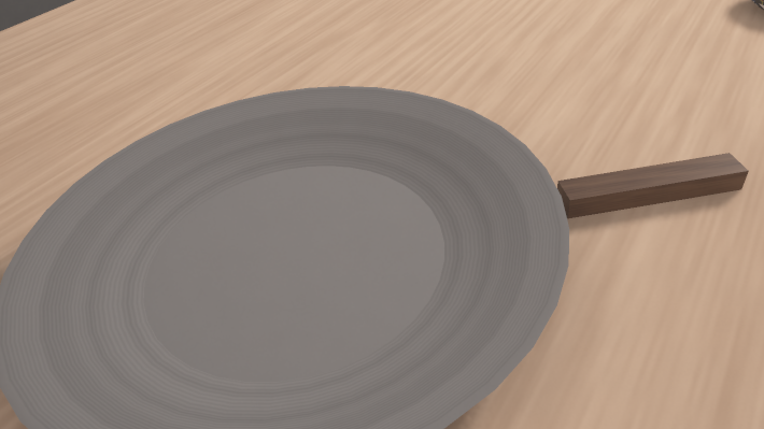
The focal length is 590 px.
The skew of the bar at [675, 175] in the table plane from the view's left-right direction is 8 deg.
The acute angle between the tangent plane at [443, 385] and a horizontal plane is 27 deg.
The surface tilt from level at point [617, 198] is 89 deg.
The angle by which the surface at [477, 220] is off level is 20 deg.
